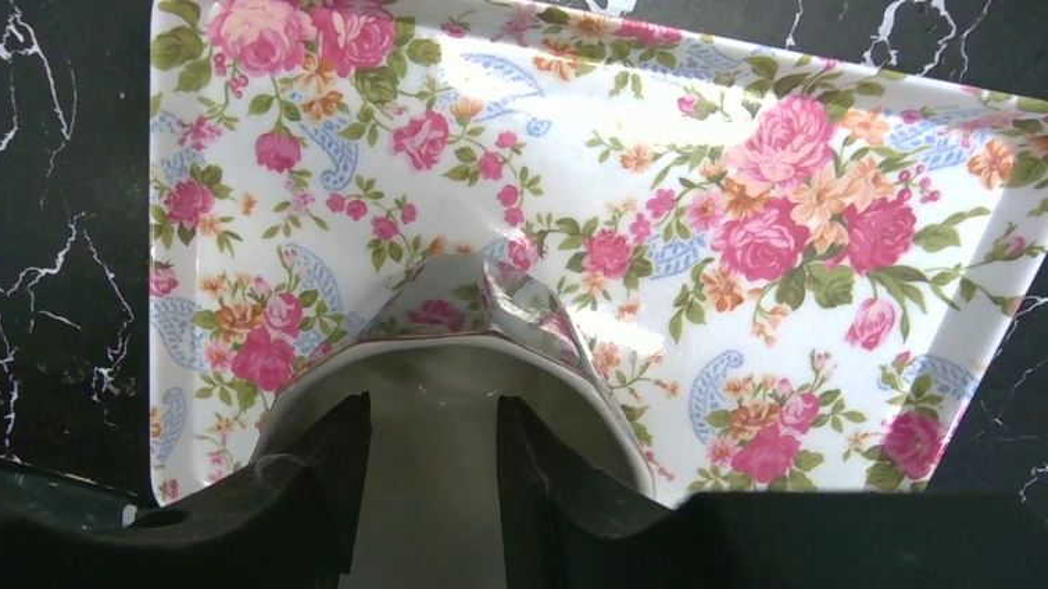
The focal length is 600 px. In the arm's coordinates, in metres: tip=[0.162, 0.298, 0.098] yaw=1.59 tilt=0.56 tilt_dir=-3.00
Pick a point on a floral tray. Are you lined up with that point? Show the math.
Floral tray: pixel (768, 204)
Spot straight below the gripper: (453, 318)
Gap right in the picture ≈ 0.110 m
Gap up in the picture ≈ 0.043 m
Picture right, in the arm's axes = (cos(yaw), sin(yaw)) = (cos(1.59), sin(1.59)) = (-0.019, 1.000)
Picture up, in the arm's axes = (-sin(yaw), cos(yaw)) = (-1.000, -0.019)
Move = gap right × picture right + gap up × picture up = 0.110 × (-0.019, 1.000) + 0.043 × (-1.000, -0.019) = (-0.045, 0.109) m
Target = tip + move = (0.162, 0.298) + (-0.045, 0.109) = (0.117, 0.407) m
Distance to move = √((-0.045)² + 0.109²) = 0.118 m
Lined up (within 0.02 m)? 0.118 ≥ 0.02, so no
